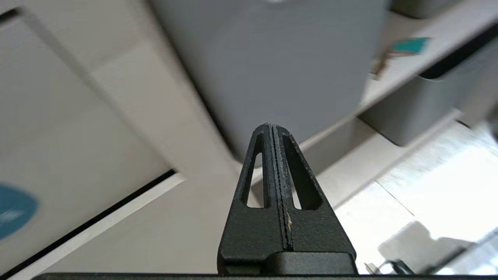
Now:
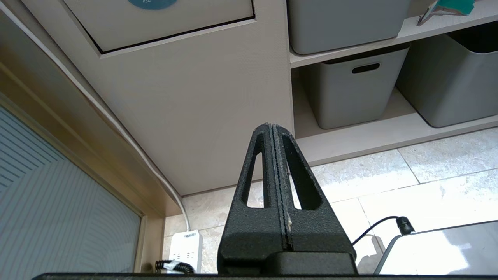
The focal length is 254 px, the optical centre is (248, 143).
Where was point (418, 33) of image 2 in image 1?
[380, 90]
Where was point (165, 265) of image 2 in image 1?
out of view
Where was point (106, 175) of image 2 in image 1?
out of view
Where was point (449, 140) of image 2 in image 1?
[419, 153]
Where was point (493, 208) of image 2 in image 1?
[494, 220]
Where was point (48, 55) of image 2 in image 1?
out of view
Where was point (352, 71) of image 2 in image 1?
hidden
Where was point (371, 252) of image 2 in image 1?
out of view
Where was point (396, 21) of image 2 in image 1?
[360, 95]
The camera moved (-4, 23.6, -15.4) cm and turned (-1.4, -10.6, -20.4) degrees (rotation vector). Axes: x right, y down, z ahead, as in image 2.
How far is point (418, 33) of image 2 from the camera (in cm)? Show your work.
Same point in image 1: (380, 90)
Lens distortion: small
With the camera's turn undone = (380, 90) rotated by (1.4, 10.6, 20.4) degrees = (460, 141)
Parallax in y = 141 - 33 = 108 px
Pixels from centre = 141 - 143 = -2 px
Depth = (focal length * move down - pixels from centre * move ahead) / parallax = (254 * 23.6 - (-2) * (-15.4)) / 108 = (5994.4 - 30.8) / 108 = 5963.6 / 108 = 55.2 cm
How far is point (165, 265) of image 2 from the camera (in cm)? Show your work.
Same point in image 1: out of view, so can't triangulate
Estimated depth ~ 74.9 cm
